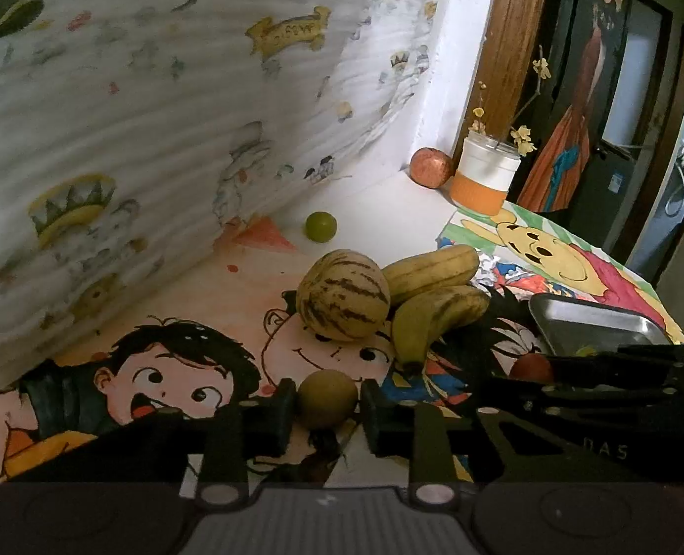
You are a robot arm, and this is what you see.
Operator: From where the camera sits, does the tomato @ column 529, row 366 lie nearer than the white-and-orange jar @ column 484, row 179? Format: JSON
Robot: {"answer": true}
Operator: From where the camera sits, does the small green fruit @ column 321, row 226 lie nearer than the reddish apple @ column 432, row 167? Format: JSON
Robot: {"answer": true}
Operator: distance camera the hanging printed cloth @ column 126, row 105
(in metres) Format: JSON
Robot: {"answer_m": 0.107}
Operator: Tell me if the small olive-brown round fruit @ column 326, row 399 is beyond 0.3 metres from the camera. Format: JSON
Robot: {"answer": false}
